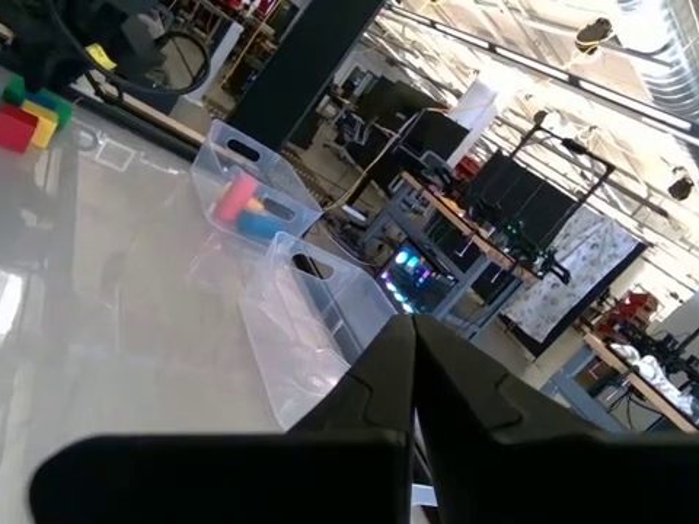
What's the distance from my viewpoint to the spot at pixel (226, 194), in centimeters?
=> 59.0 cm
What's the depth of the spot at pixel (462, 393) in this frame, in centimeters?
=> 6.7 cm
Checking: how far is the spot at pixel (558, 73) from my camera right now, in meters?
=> 4.599 m
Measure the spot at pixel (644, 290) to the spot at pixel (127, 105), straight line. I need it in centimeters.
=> 524.4 cm
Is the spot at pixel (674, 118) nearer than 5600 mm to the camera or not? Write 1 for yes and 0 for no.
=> 1
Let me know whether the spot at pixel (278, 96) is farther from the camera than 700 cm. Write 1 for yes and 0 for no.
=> 0
